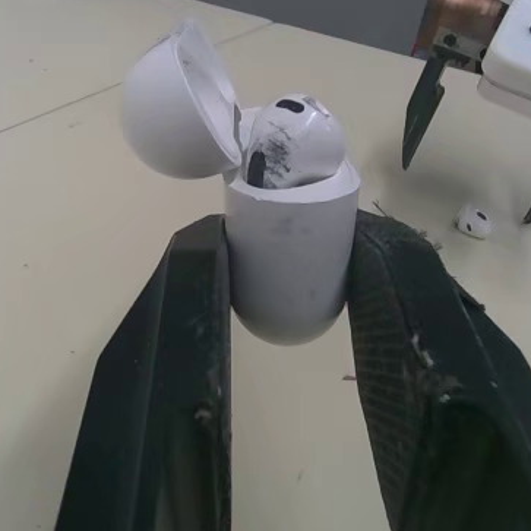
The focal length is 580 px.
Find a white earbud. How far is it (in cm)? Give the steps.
Pixel: (296, 148)
Edges: (249, 141), (344, 141)
Span in the image = 344 − 249 = 95 px
Physical span ≈ 1.3 cm
Distance from the camera = focal length × physical span ÷ span in the image = 580 × 1.3 ÷ 95 = 7.9 cm
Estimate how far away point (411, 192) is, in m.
0.344
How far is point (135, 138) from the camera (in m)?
0.080
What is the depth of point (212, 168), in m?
0.081
